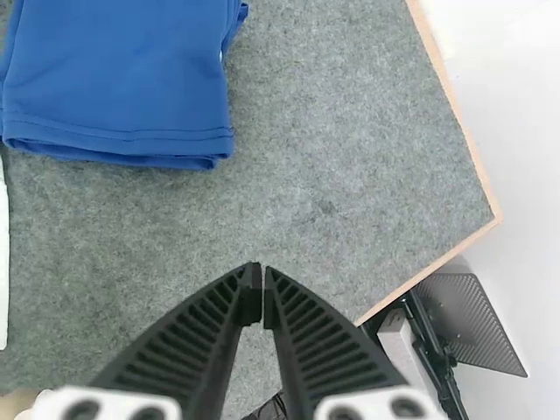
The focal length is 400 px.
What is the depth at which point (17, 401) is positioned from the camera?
0.803ft

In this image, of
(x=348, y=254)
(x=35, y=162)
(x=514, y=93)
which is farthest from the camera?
(x=514, y=93)

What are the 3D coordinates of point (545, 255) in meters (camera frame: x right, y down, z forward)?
(0.444, 0.080, 0.660)

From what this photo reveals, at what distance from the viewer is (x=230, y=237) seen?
31.0 cm

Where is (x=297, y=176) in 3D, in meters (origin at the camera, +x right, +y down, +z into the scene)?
(0.017, -0.026, 0.340)

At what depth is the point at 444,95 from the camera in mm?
419

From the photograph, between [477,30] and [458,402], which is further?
[458,402]

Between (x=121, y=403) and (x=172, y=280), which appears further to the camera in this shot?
(x=172, y=280)

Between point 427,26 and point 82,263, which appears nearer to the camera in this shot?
point 82,263

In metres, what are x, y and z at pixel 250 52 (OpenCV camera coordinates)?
(-0.022, -0.129, 0.334)

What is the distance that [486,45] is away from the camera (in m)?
0.55

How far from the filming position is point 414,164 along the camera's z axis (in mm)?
394

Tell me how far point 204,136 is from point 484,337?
2.706 feet

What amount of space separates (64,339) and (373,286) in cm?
24.7

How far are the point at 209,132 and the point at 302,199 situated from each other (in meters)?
0.10

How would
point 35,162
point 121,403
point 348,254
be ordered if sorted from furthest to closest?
point 348,254 > point 35,162 > point 121,403

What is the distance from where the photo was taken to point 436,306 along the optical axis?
3.089 feet

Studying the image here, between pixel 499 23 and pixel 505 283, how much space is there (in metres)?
0.47

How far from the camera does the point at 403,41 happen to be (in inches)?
15.86

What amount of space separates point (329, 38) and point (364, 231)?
180 mm

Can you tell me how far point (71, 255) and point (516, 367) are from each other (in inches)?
34.50

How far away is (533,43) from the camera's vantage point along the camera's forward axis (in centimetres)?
51.3

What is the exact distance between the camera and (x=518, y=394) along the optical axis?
0.84m
